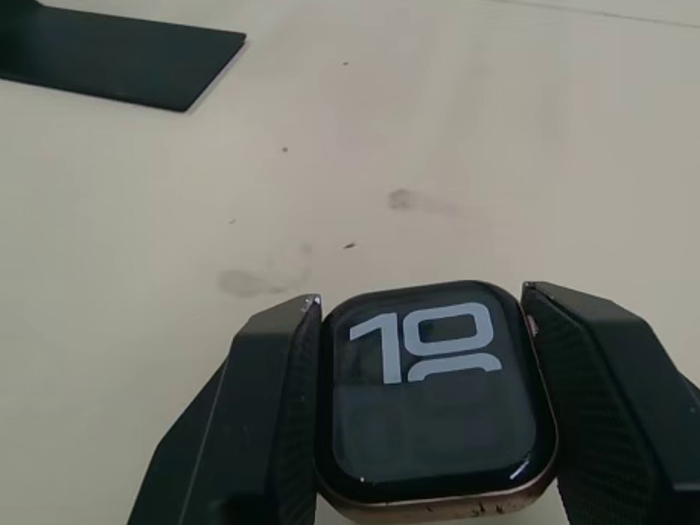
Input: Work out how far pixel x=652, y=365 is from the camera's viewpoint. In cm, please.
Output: I'd say 6.8cm.
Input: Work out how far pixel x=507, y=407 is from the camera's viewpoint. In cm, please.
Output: I'd say 8.2cm.
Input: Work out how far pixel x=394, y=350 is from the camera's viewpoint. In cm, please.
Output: I'd say 9.3cm.
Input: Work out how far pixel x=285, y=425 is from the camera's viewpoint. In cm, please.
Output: I'd say 6.8cm.
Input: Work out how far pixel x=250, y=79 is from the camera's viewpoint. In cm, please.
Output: I'd say 22.4cm.
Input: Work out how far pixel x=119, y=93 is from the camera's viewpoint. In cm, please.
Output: I'd say 21.4cm.
